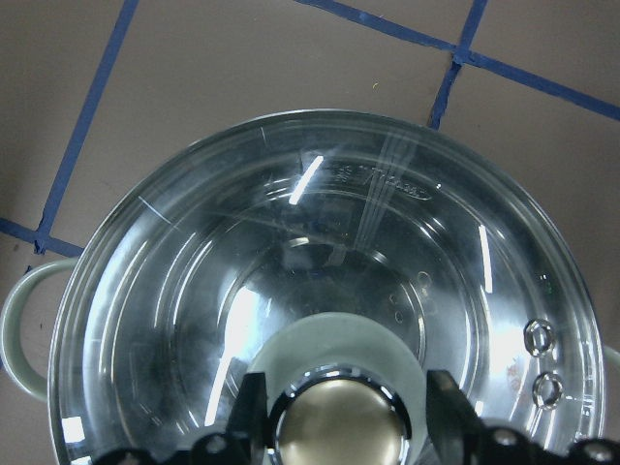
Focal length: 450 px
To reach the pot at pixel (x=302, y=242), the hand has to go left.
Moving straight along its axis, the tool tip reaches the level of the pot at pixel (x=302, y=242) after 0.14 meters.
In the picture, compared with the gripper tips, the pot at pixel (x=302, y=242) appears higher.
